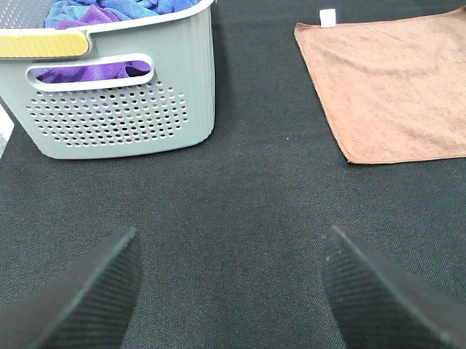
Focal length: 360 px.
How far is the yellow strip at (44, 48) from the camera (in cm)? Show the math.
Real span ~ 2.2 cm
Opposite edges: (44, 33), (44, 57)
Span in pixels = 57 - 33 = 24 px
Depth = focal length * real span / span in pixels = 360 * 2.2 / 24 = 33.0 cm
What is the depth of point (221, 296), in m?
0.351
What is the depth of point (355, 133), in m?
0.489
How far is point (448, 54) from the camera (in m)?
0.600
